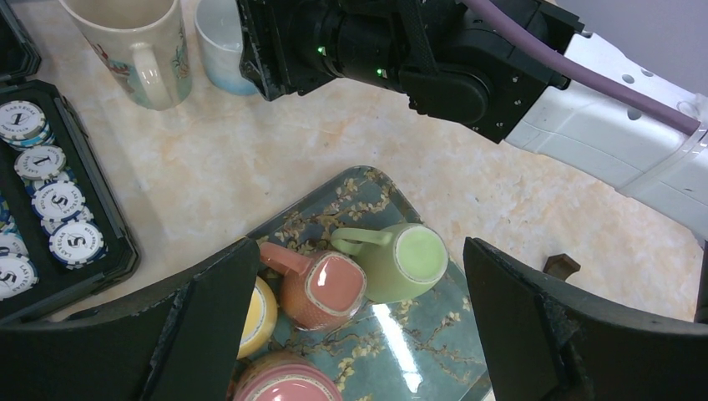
Input: Would pushing the handle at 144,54 toward the mug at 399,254 send it rightward in this image?
A) no B) yes
Output: B
Input: Sweeping your gaze down the frame from its upper edge, which would you notice first, the handle or the mug?
A) the mug B) the handle
Output: B
Input: If this photo were rotated 90 degrees clockwise, would the small brown block at 561,266 be above or below the handle?
A) below B) above
Output: A
Input: Which side of the small brown block at 561,266, right or left from the camera's view, can a gripper come in from sideways with no risk of bumping the mug?
A) right B) left
Output: A
Input: To stretch a string straight from the camera to one object, which needs the longer string, the mug or the small brown block at 561,266?
A) the mug B) the small brown block
Output: B
Input: If your eyes travel down the frame, which of the handle or the mug is the final one they meet?
A) the handle B) the mug
Output: B
